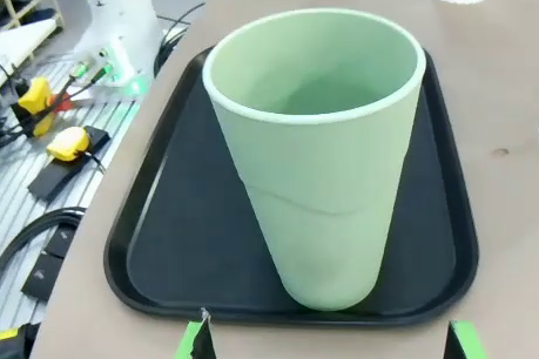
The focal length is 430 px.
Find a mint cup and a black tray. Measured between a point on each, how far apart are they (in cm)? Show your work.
Mint cup: pixel (314, 87), depth ≈ 21.3 cm
Black tray: pixel (186, 251), depth ≈ 29.6 cm
Offset across the image ≈ 13.2 cm
Depth offset = 29.6 - 21.3 = 8.3 cm
Distance = √(offset across the image² + depth offset²) = √(13.2² + 8.3²) = 15.6 cm
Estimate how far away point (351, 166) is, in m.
0.151
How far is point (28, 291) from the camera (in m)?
0.431
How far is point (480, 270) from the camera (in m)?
0.274
